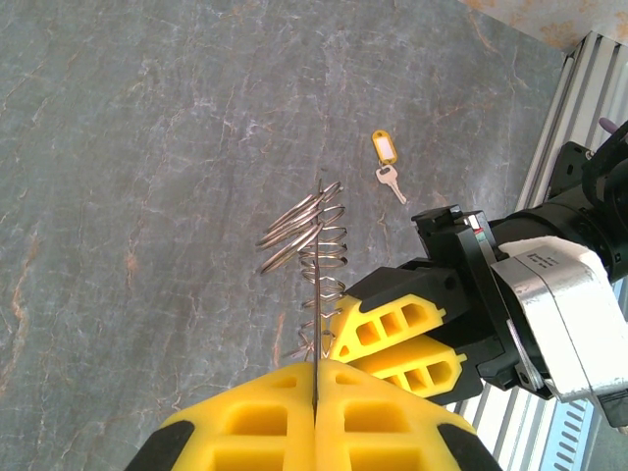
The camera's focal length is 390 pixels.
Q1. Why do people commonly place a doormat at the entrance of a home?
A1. A doormat allows people to wipe dirt and moisture from their shoes before entering.

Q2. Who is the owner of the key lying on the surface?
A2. The photo cannot show that.

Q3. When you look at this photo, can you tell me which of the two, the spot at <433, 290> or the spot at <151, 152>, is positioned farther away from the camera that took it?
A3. The spot at <151, 152> is further.

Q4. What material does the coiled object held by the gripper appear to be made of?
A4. It appears to be made of shiny metal wire.

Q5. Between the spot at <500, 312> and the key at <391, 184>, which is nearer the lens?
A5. The nearer one is the spot at <500, 312>.

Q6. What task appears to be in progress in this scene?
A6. Robotic grippers appear to be handling a coiled wire object above a grey surface.

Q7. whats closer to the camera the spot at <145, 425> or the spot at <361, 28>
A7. The spot at <145, 425> is closest.

